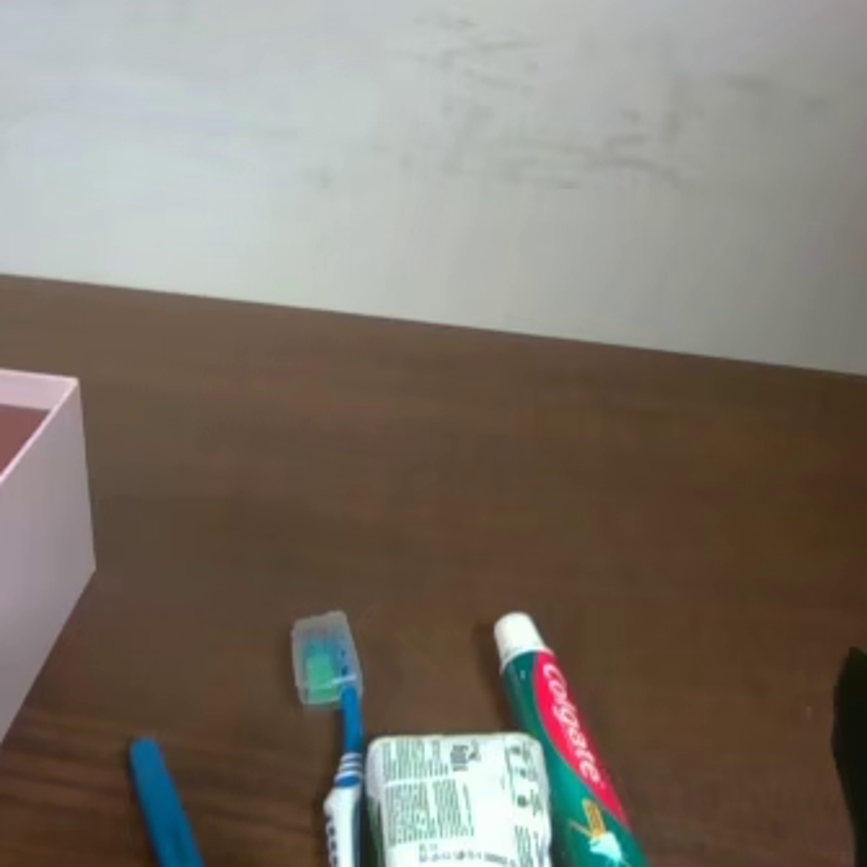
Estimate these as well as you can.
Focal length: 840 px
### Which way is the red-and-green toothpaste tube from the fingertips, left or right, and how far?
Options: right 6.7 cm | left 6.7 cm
right 6.7 cm

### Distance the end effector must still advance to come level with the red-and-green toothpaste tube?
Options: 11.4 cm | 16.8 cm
11.4 cm

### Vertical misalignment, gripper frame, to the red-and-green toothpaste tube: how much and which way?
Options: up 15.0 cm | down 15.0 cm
down 15.0 cm

